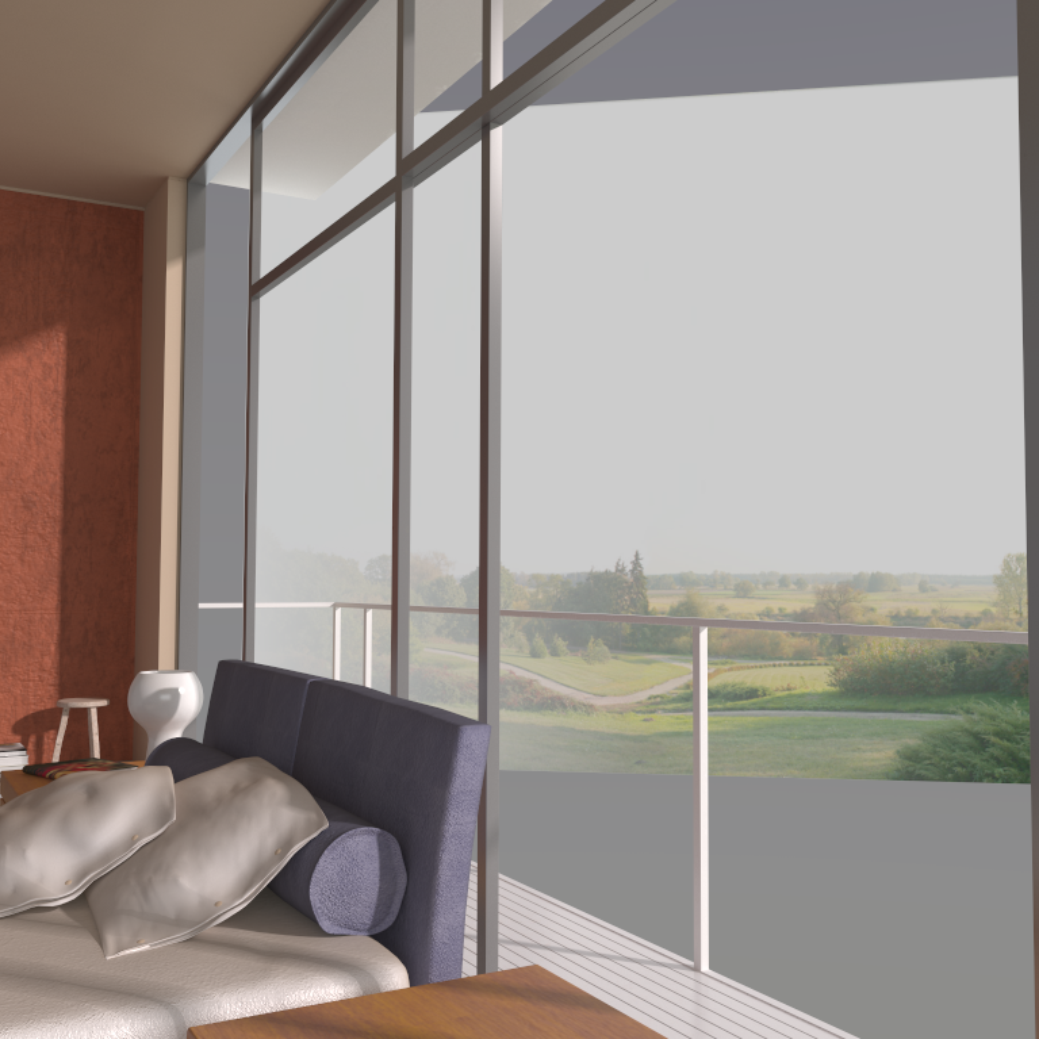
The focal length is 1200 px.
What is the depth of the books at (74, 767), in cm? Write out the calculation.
Edge pixels: (29, 774), (139, 762)
Actual size ≈ 36.0 cm
Apparent size = sqrt((139 - 29)^2 + (774 - 762)^2) = 111 px
Distance from the camera = focal length * actual size / apparent size = 1200 * 36.0 / 111 = 389.2 cm
